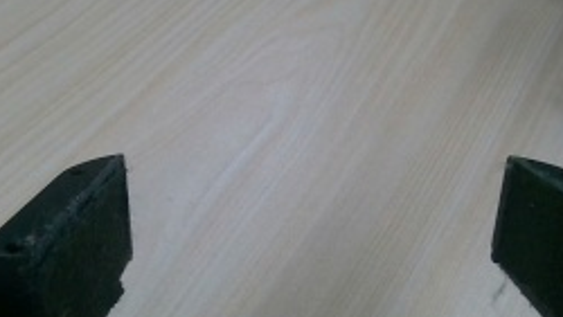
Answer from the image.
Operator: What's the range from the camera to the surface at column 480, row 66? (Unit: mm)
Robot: 254
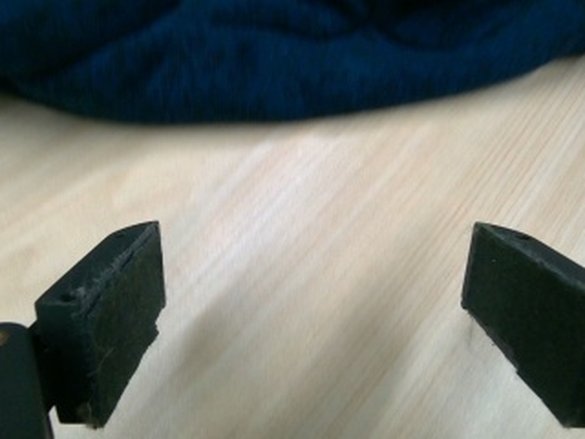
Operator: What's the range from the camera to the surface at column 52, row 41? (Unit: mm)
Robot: 125
